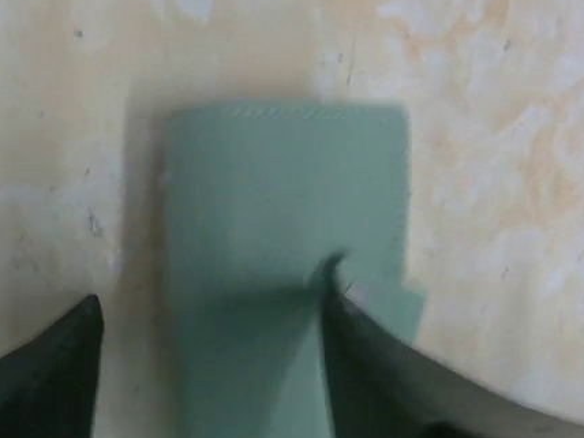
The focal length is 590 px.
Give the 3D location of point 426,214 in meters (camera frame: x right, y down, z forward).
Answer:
(0.047, -0.001, 0.221)

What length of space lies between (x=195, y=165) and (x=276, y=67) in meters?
0.06

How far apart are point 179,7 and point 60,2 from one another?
3.3 cm

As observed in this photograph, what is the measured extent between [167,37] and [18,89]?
0.144 ft

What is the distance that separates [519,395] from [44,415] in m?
0.22

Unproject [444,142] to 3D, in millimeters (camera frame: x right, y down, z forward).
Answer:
(55, -28, 226)

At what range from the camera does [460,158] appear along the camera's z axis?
0.23m

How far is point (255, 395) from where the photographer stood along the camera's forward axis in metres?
0.16

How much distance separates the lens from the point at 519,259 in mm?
254

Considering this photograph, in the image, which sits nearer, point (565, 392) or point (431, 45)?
point (431, 45)

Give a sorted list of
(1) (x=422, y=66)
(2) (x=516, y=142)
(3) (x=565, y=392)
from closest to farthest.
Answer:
(1) (x=422, y=66) → (2) (x=516, y=142) → (3) (x=565, y=392)

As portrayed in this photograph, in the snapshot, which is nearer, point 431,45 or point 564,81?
point 431,45

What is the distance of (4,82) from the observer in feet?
0.44

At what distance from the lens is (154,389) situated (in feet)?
0.52

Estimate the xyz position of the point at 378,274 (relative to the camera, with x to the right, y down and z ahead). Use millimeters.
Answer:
(24, 16, 172)

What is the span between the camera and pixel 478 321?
23.9 cm

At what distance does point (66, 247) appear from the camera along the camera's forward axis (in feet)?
0.47

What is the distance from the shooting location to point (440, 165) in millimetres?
225

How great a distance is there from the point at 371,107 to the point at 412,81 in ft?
0.17

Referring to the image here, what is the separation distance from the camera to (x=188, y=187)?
0.470ft

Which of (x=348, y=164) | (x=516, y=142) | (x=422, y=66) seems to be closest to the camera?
(x=348, y=164)

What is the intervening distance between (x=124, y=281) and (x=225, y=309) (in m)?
0.03

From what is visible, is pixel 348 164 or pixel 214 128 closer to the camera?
pixel 214 128
